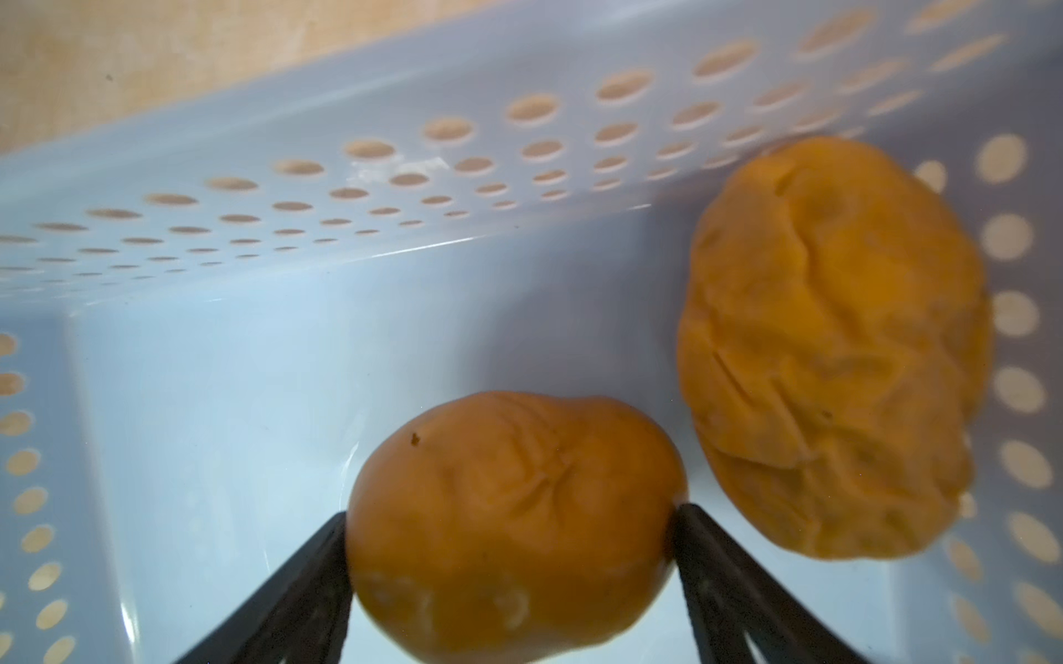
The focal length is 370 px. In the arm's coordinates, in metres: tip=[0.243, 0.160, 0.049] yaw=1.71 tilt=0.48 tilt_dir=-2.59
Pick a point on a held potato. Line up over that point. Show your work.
Held potato: at (512, 494)
Where the gripper would land: (520, 532)
Gap right in the image ≈ 0.002 m
Gap up in the image ≈ 0.018 m
Image right, in the arm's axes = (cos(yaw), sin(yaw)) = (cos(1.71), sin(1.71)) = (-0.139, 0.990)
Image up, in the arm's axes = (-sin(yaw), cos(yaw)) = (-0.990, -0.139)
Move = gap right * image right + gap up * image up = 0.002 * (-0.139, 0.990) + 0.018 * (-0.990, -0.139) = (-0.018, -0.001) m
Goal = tip + move = (0.243, 0.160) + (-0.018, -0.001) = (0.225, 0.159) m
Distance to move = sqrt((-0.018)^2 + (-0.001)^2) = 0.018 m
Already lined up (within 0.02 m)? 0.018 < 0.02, so yes
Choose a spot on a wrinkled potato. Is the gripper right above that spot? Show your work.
Wrinkled potato: at (827, 356)
Where the gripper would land: (520, 532)
Gap right in the image ≈ 0.062 m
Gap up in the image ≈ 0.045 m
Image right, in the arm's axes = (cos(yaw), sin(yaw)) = (cos(1.71), sin(1.71)) = (-0.139, 0.990)
Image up, in the arm's axes = (-sin(yaw), cos(yaw)) = (-0.990, -0.139)
Move = gap right * image right + gap up * image up = 0.062 * (-0.139, 0.990) + 0.045 * (-0.990, -0.139) = (-0.053, 0.055) m
Goal = tip + move = (0.243, 0.160) + (-0.053, 0.055) = (0.190, 0.215) m
Distance to move = sqrt((-0.053)^2 + 0.055^2) = 0.076 m
Lined up (within 0.02 m)? 0.076 >= 0.02, so no
